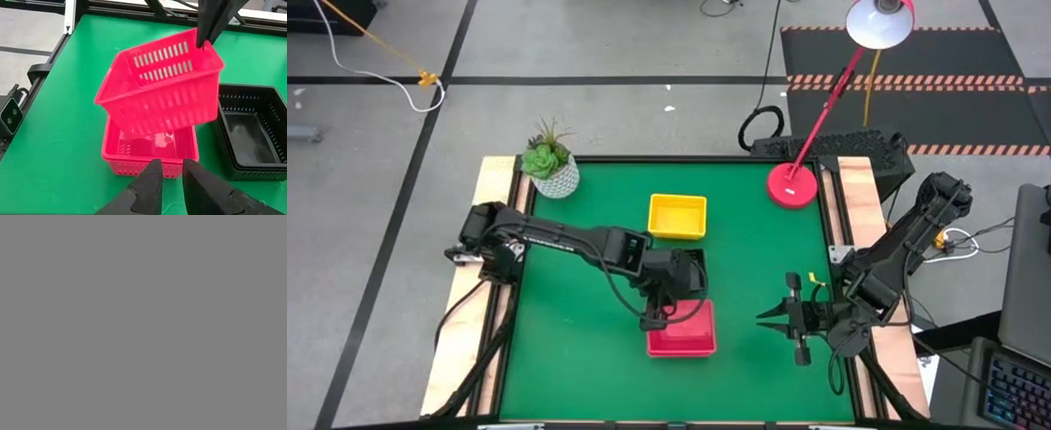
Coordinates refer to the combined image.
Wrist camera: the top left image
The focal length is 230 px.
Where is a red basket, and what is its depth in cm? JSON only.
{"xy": [148, 150], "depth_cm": 33.7}
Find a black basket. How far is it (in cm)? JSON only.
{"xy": [263, 134], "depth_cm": 37.4}
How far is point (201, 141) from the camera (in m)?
0.36
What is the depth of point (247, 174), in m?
0.29
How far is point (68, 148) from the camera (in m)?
0.33
